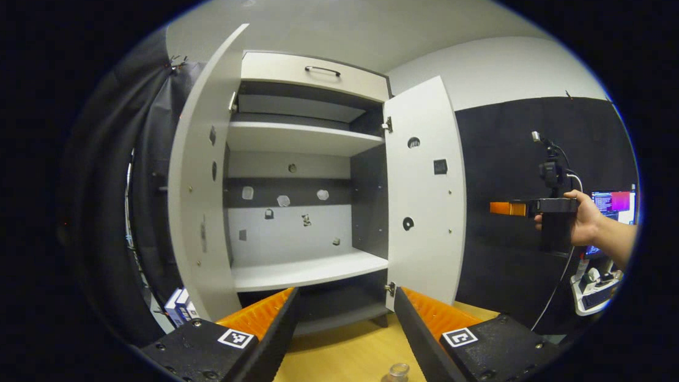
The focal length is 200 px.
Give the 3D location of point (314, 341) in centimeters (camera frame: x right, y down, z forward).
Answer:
(-9.2, 56.8, 46.5)

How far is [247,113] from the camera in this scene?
2.144 ft

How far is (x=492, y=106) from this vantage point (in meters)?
1.074

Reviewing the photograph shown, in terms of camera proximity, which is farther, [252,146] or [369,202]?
[369,202]

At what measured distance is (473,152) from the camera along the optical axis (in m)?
1.061

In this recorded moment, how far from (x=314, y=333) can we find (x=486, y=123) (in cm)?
177.3

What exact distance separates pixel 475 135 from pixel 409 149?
102.4 cm

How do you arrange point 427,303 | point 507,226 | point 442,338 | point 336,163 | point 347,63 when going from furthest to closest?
point 507,226 > point 336,163 > point 347,63 > point 427,303 > point 442,338

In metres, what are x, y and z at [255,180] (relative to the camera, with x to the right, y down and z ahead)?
(-0.298, -0.047, 0.650)

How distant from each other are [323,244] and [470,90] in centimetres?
186.8

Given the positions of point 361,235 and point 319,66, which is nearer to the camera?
point 319,66

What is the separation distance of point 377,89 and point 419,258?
0.633 meters

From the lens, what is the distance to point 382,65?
1995 mm

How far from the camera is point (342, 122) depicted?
836 mm

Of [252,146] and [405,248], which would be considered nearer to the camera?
[405,248]

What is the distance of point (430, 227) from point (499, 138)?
4.545 feet

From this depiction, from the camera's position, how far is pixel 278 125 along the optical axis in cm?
46.9

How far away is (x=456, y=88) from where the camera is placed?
55.28 inches

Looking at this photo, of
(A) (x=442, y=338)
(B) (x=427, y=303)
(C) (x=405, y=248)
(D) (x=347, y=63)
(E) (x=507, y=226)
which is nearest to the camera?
(A) (x=442, y=338)

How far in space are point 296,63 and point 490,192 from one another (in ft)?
4.382

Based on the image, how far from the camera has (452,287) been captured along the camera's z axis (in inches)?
12.98

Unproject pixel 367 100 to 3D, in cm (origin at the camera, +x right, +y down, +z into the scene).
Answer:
(9.2, -35.1, 59.4)

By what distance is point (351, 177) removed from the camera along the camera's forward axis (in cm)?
82.0
